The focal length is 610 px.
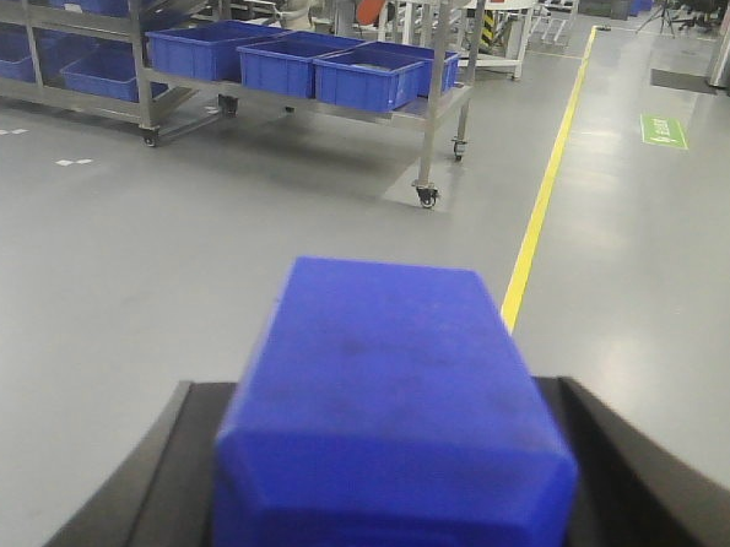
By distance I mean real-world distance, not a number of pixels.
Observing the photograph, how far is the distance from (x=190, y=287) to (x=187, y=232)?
1.280ft

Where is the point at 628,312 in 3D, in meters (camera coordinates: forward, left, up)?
(2.011, -0.867, -0.127)

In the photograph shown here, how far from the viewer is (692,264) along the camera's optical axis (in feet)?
7.623

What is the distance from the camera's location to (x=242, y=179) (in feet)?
9.135

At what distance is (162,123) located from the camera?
321.3 centimetres

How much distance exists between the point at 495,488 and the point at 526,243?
242.0 cm

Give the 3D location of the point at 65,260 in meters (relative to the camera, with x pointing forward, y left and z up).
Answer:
(2.108, 1.019, 0.045)

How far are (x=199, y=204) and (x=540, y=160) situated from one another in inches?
69.55

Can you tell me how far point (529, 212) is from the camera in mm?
2644

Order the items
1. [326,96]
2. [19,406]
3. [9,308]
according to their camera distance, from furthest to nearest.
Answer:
[326,96] → [9,308] → [19,406]

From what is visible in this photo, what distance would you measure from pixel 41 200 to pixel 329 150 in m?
1.356

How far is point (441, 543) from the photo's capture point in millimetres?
67

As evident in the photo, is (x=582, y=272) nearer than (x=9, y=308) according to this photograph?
No

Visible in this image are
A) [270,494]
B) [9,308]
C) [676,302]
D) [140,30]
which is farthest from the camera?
[140,30]

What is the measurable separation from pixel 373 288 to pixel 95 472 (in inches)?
57.05

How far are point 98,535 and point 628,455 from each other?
69 millimetres

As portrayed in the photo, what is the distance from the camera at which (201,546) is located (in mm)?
76

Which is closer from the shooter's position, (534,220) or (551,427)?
(551,427)

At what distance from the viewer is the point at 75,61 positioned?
317.5 centimetres

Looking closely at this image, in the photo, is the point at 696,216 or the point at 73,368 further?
the point at 696,216

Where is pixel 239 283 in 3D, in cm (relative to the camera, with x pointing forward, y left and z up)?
(205.3, 42.0, -3.5)

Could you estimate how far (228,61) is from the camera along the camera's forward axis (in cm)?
274.5

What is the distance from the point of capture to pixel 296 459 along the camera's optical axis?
72 mm
